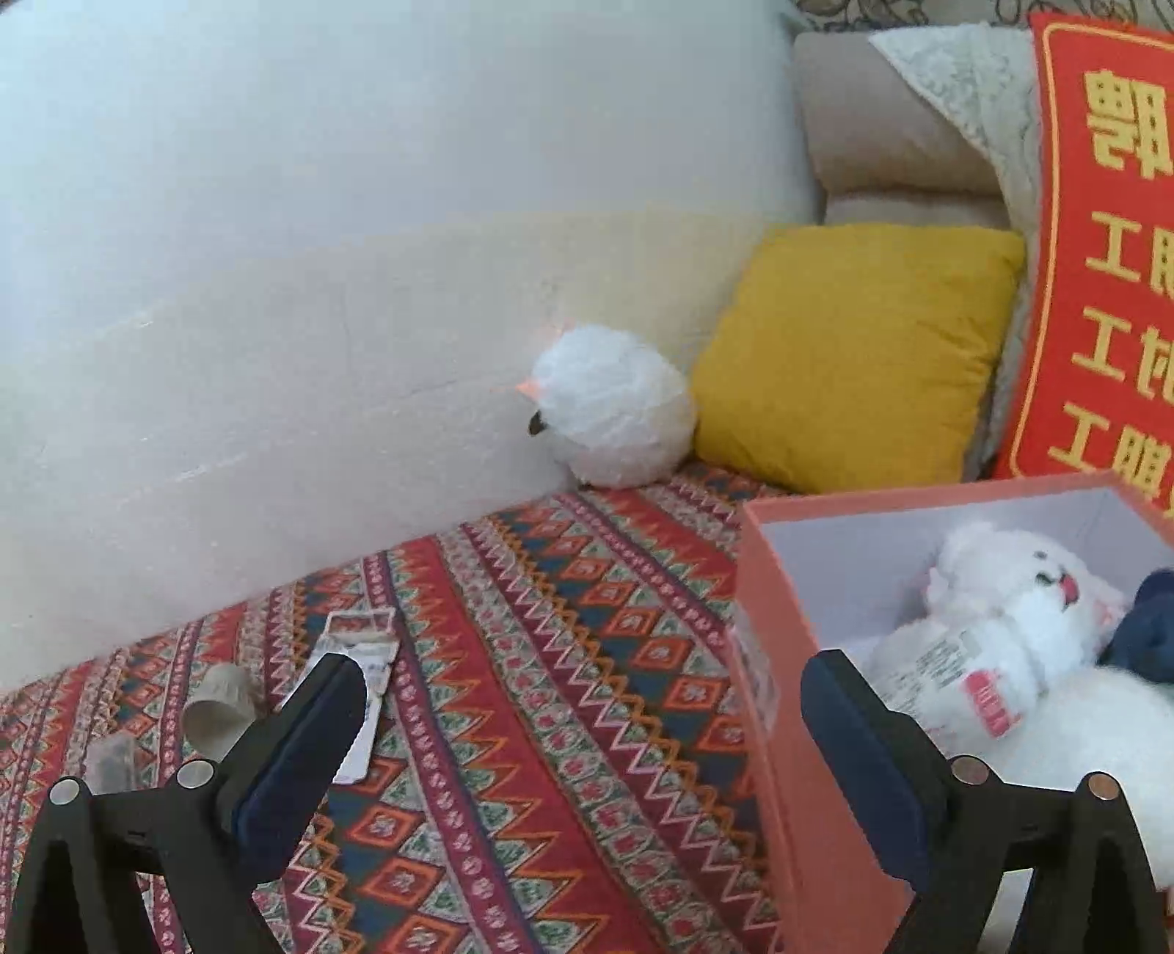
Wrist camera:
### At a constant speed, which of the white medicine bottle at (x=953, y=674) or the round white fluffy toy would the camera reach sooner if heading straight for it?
The white medicine bottle

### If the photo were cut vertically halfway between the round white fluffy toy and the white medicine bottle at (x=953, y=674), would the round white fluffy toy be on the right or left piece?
Left

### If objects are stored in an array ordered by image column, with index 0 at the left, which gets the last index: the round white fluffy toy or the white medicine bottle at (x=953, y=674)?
The white medicine bottle

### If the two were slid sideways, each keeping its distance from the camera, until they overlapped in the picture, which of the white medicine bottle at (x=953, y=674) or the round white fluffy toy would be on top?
The white medicine bottle

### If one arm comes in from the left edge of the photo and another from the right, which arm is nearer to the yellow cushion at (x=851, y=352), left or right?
Right

